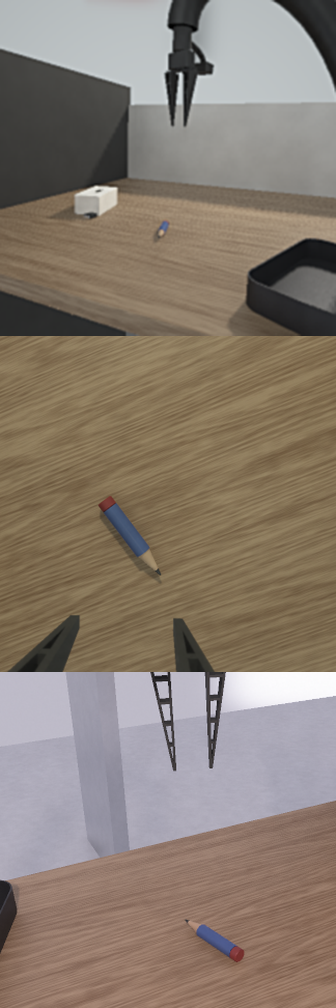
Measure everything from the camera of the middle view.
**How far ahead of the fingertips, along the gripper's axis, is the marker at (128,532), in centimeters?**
23.4 centimeters

